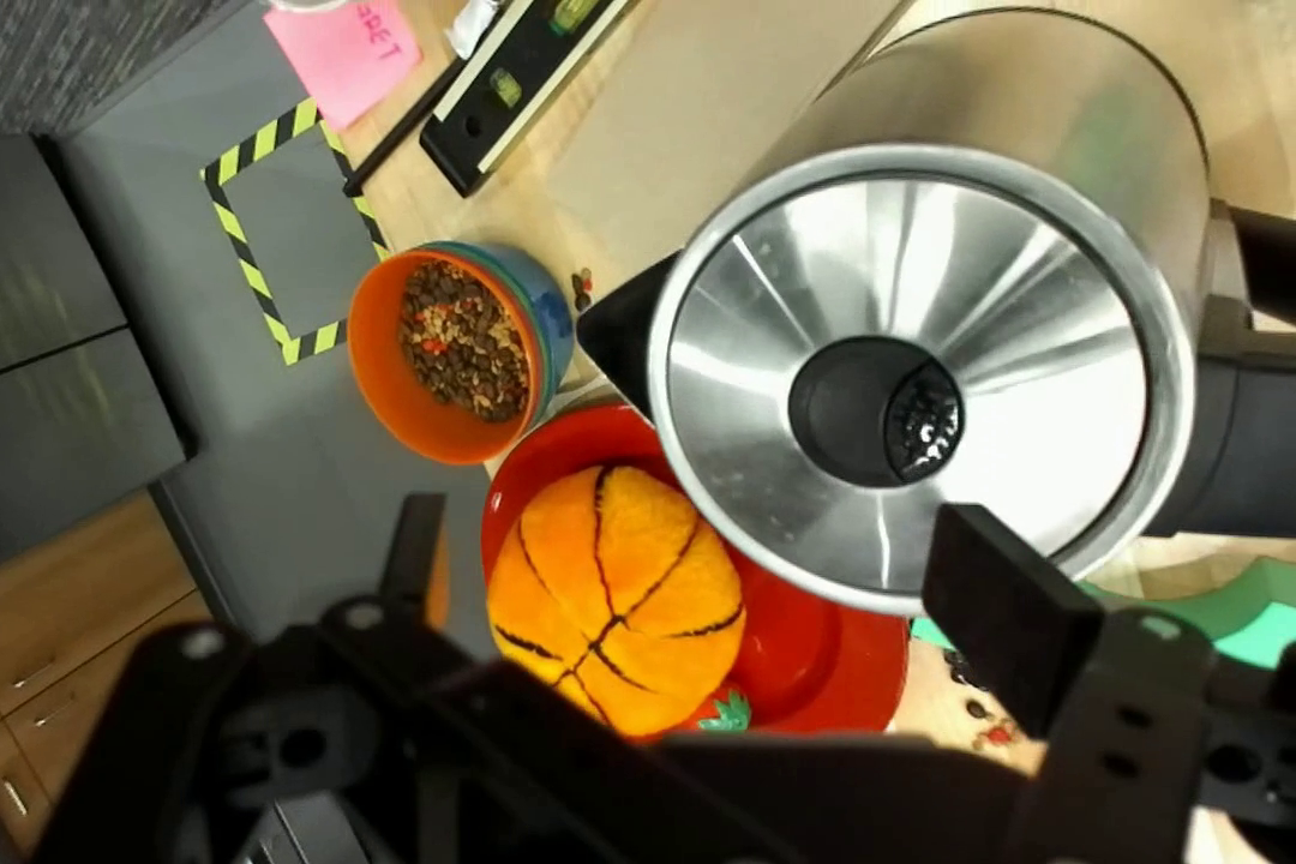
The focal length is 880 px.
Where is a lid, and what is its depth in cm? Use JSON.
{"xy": [898, 361], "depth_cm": 19.4}
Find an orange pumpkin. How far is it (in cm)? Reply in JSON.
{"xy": [616, 610], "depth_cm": 43.9}
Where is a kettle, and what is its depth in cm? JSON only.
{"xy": [941, 328], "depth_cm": 19.0}
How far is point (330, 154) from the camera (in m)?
1.790
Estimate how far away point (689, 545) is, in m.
0.445
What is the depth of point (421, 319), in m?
0.504
